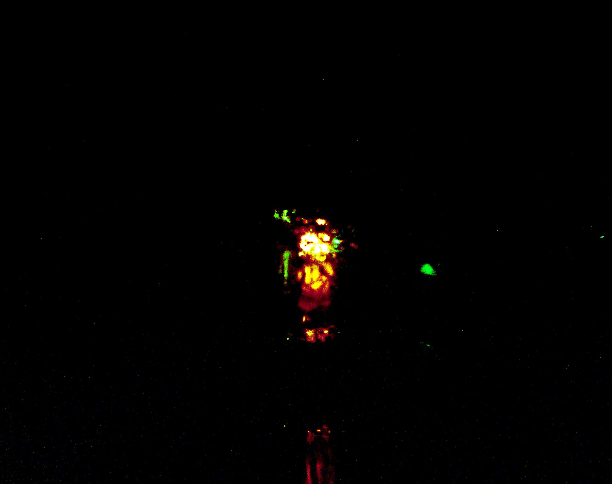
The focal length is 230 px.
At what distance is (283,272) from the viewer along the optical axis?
10887 millimetres

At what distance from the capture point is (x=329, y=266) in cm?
1354

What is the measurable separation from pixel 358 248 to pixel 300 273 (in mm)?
18625

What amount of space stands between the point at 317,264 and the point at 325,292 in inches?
425

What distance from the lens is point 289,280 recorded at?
894cm

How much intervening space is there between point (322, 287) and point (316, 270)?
10.0 metres

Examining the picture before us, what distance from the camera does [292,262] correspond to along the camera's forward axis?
1627 centimetres

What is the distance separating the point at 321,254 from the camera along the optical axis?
694 inches

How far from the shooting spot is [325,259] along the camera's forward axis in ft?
58.2

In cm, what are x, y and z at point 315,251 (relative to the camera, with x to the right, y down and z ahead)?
(40, 80, 1764)

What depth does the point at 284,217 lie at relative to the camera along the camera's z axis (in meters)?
49.5

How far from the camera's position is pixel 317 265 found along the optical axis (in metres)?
17.7

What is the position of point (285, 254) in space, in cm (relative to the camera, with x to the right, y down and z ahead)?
(-535, 295, 4937)

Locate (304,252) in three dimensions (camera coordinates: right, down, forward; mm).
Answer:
(-428, 923, 17573)

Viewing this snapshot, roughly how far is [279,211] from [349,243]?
50.2 ft

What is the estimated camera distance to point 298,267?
1298 centimetres
